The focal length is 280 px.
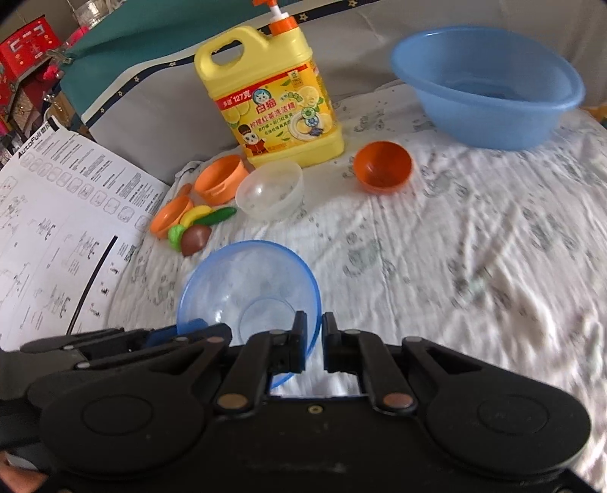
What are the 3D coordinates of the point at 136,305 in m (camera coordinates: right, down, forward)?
(-0.275, 0.085, 0.370)

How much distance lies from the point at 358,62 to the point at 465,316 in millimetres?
423

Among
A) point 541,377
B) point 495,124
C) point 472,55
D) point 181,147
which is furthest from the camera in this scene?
point 181,147

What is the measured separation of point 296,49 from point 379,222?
0.745 feet

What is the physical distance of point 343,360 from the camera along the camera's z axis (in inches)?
3.79

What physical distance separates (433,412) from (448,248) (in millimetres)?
219

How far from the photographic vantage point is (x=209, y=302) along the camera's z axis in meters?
0.174

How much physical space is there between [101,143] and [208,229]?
0.515 metres

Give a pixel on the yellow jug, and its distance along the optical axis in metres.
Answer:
(271, 94), 0.314 metres

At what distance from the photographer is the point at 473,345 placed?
0.598 ft

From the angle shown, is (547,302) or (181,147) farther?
(181,147)

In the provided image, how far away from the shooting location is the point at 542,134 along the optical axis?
0.773ft

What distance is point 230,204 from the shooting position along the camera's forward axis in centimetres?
41.0

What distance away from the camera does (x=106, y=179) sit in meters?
0.529

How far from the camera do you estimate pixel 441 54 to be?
0.344 metres

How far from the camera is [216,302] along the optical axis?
17.6 centimetres

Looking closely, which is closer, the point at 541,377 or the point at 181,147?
the point at 541,377

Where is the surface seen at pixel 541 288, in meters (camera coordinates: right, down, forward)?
(0.192, 0.032, 0.179)
